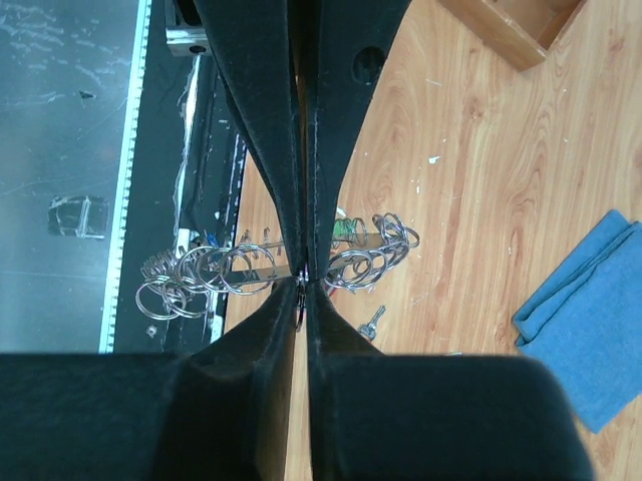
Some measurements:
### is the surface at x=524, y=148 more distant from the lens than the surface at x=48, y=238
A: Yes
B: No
A: Yes

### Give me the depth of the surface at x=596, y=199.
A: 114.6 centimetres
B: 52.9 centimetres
B: 52.9 centimetres

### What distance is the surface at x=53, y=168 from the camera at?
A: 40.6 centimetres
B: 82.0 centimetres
A: 40.6 centimetres

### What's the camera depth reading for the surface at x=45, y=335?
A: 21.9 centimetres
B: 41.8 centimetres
B: 41.8 centimetres

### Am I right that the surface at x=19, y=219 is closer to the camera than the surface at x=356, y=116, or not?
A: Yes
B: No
B: No

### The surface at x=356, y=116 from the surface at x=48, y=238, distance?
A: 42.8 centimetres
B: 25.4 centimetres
A: 42.8 centimetres

